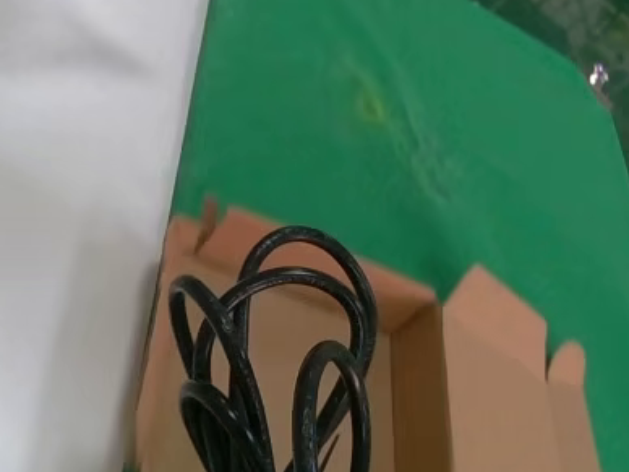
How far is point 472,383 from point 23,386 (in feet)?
1.01

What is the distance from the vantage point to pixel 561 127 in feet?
2.72

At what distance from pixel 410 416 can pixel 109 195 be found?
261 mm

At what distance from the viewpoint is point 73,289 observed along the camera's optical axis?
1.249 ft

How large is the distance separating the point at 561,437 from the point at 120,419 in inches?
15.06

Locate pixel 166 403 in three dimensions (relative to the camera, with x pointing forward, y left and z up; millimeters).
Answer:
(361, 87, -98)

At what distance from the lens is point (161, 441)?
34.6 centimetres

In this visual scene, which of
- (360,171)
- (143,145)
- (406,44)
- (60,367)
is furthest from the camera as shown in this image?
(406,44)

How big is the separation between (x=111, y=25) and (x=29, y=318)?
0.872 ft

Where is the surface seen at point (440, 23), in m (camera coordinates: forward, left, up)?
(0.789, -0.148, 0.251)

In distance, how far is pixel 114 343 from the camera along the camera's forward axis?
0.38m

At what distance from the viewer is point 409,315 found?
48.3cm

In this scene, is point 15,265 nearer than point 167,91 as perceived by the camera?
Yes

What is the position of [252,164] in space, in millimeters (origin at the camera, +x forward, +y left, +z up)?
(509, 50, 56)

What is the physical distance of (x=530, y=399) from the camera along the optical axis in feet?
1.76

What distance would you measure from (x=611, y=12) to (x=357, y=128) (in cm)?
352.0

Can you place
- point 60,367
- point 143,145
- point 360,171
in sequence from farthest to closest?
point 360,171 → point 143,145 → point 60,367

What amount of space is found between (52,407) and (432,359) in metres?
0.26

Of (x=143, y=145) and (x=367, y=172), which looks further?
(x=367, y=172)

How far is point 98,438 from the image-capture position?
344 mm

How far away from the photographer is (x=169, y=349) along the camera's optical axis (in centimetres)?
37.6

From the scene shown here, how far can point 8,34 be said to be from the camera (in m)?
0.45

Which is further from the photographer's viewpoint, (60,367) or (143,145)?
(143,145)
